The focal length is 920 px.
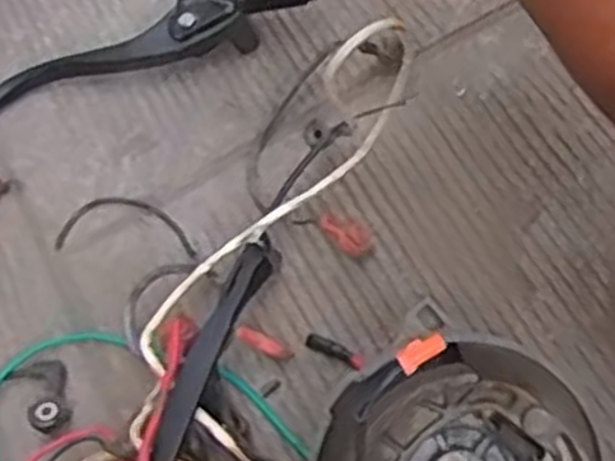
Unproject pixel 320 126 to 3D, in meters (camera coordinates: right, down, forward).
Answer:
(0.008, -0.058, 0.512)

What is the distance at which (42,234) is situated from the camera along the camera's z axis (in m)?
0.543

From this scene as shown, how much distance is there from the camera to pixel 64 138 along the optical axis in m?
0.572

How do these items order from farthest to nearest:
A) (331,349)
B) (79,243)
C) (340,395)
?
(79,243)
(331,349)
(340,395)

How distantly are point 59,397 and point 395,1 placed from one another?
297 mm

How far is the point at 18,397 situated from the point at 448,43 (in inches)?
11.96

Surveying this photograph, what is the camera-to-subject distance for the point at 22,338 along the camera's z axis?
52.1 centimetres

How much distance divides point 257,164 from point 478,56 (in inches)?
5.74

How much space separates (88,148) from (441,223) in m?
0.214

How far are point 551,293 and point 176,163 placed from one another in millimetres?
228

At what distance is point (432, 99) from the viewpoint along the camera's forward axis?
20.89 inches

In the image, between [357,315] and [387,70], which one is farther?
[387,70]

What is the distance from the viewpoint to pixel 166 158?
551mm

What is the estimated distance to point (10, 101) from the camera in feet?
1.915

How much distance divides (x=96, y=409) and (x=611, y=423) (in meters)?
0.259

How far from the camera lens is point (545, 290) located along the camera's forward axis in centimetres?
47.1

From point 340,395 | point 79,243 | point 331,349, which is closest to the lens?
point 340,395

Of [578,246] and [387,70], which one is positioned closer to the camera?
[578,246]

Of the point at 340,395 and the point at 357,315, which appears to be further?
the point at 357,315

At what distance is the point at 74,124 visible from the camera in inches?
22.63

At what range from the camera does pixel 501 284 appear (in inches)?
18.83

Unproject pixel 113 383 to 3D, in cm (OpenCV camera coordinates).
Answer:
(-9.7, 7.8, 50.5)

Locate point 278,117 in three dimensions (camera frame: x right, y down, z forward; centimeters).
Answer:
(-1.6, -6.6, 54.1)
